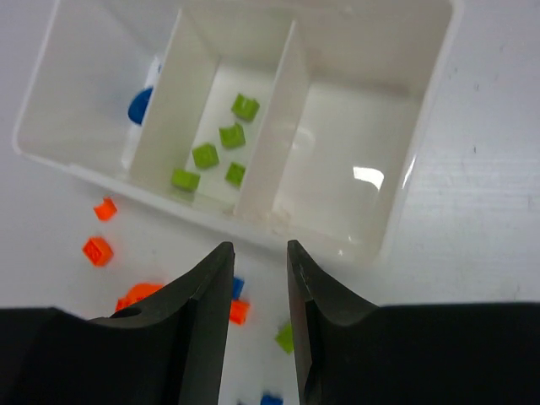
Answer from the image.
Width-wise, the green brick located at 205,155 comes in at 1.8 cm.
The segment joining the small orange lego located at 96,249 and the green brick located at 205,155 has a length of 13.8 cm.
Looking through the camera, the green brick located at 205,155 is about 26.8 cm away.
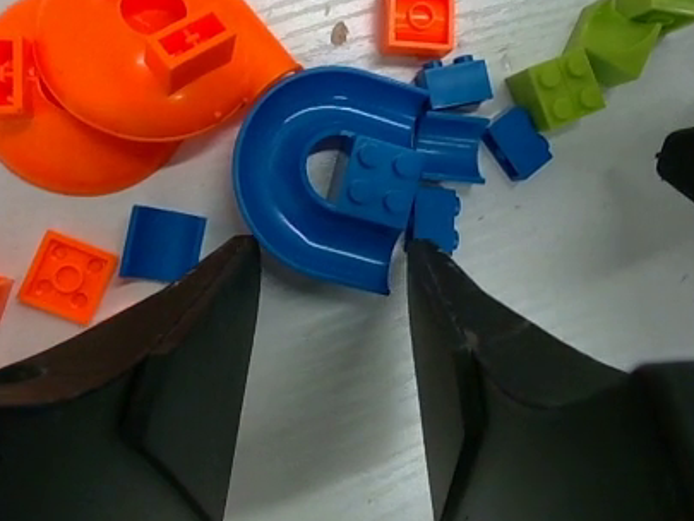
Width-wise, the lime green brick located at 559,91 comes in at 1.9 cm.
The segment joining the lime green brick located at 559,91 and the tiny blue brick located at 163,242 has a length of 9.8 cm.
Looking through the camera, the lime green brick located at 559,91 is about 16.1 cm away.
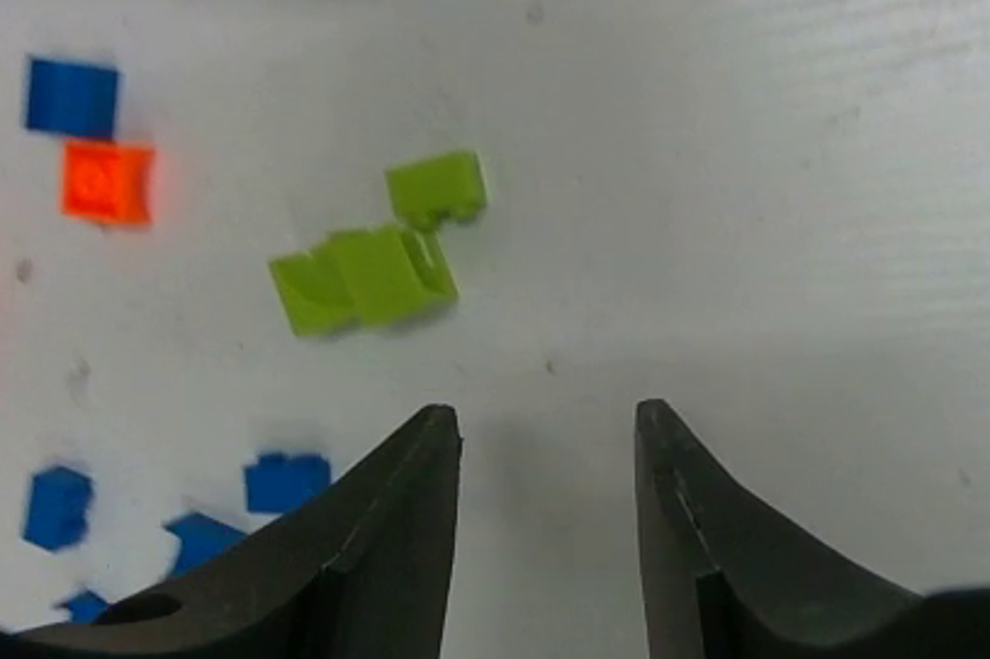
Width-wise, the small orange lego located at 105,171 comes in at 1.7 cm.
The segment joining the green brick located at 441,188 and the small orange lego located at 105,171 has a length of 7.4 cm.
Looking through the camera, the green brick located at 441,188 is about 17.4 cm away.
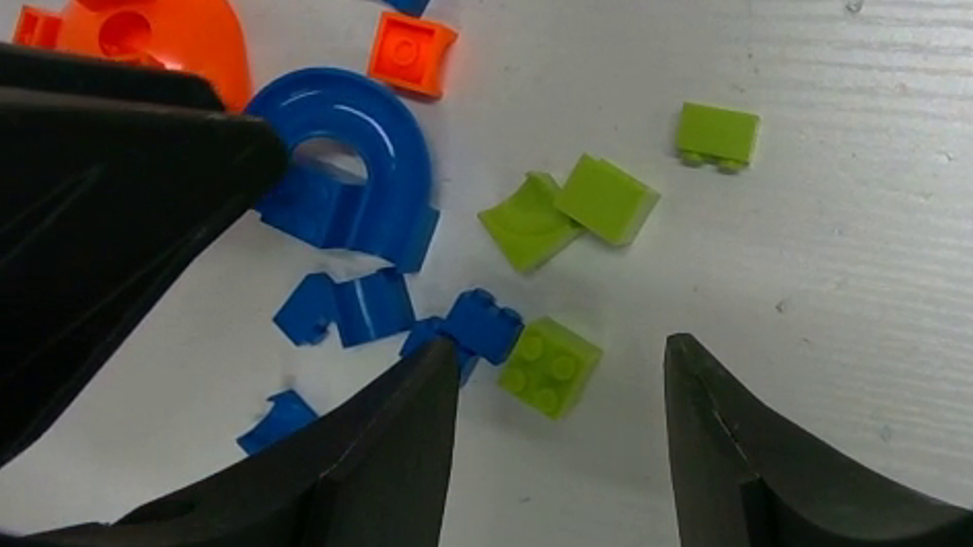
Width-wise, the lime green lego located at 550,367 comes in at 1.7 cm.
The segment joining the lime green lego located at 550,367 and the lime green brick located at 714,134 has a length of 6.0 cm.
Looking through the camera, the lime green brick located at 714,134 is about 16.8 cm away.
